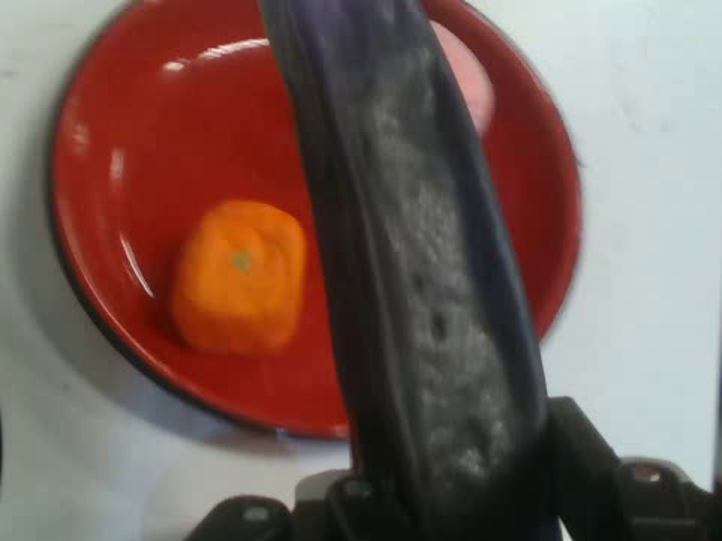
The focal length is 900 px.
Turned upside down by a half turn, would the image show the red plate at pixel (122, 182) in its right half?
A. no B. yes
=> B
To move the view from the eggplant at pixel (421, 285) over to the orange fruit at pixel (241, 276), should the frame pan right or left?
A. right B. left
=> B
If a spotlight crossed the photo starting at the right edge, would it light the red plate at pixel (122, 182) before or after lighting the centre?
A. before B. after
=> B
If x runs from the photo's left edge rightward, is the orange fruit at pixel (241, 276)'s x minus the eggplant at pixel (421, 285)'s x positive?
A. no B. yes
=> A
